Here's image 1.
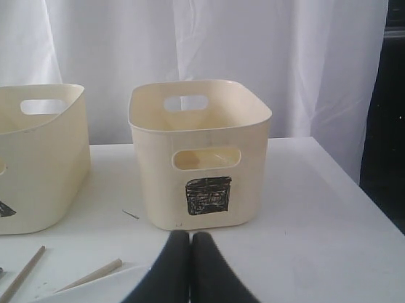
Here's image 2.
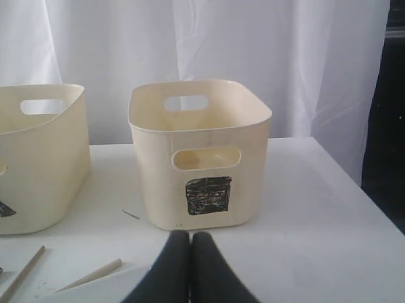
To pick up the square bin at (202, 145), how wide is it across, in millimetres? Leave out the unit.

149

